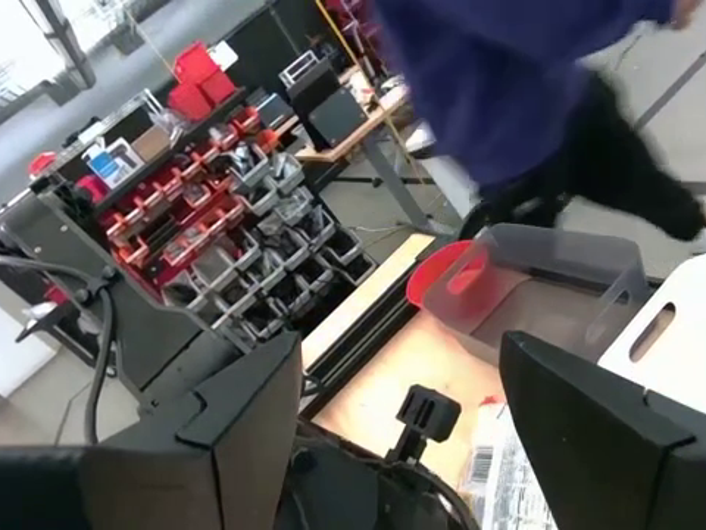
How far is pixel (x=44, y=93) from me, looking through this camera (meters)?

about 4.121 meters

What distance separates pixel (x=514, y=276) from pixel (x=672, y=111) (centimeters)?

about 217.7 centimeters

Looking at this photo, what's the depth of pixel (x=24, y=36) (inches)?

about 143.8 inches

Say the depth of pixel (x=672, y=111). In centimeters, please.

about 218.6 centimeters

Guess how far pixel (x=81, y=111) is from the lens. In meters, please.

about 4.233 meters

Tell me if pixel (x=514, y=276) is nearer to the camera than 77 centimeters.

yes

